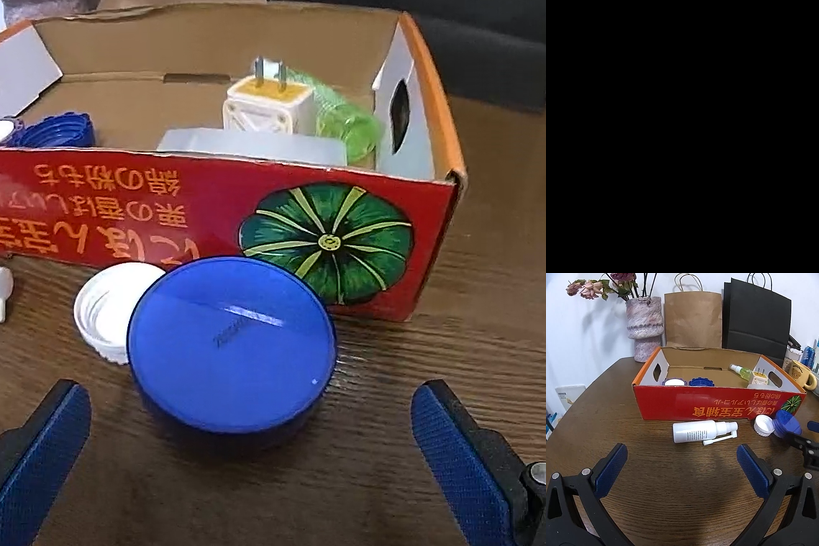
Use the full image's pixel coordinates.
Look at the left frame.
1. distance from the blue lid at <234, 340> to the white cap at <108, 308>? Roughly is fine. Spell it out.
fifty-six millimetres
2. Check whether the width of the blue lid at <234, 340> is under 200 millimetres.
yes
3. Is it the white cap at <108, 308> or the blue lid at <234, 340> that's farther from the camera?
the white cap
